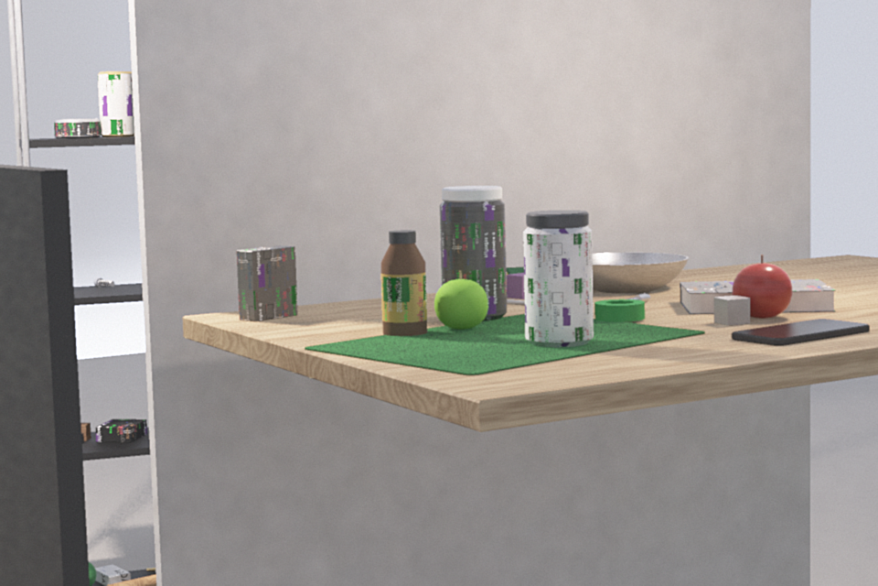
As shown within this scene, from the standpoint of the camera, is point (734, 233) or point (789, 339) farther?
point (734, 233)

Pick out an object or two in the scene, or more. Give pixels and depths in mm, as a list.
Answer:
- box (267, 283): 1920 mm
- phone (800, 331): 1660 mm

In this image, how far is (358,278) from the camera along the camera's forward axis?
7.245ft

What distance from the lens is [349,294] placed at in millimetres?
2203

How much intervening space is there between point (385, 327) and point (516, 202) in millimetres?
616

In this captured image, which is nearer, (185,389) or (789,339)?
(789,339)

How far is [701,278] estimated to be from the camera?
2241 mm

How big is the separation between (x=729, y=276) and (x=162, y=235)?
796mm

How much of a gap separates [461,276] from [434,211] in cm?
48.8

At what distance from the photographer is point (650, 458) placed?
2489mm

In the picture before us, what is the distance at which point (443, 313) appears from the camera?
1.766 metres

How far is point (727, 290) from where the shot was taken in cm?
188.7

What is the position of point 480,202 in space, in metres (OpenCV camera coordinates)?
(0.048, -0.103, 1.831)

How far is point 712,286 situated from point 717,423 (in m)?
0.659

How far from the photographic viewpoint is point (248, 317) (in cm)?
191.6

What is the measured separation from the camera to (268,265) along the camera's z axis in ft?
6.299

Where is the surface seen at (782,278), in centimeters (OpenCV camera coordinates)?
(38.7, -1.6, 180.1)

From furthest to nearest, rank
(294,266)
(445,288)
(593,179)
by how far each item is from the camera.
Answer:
(593,179) > (294,266) > (445,288)
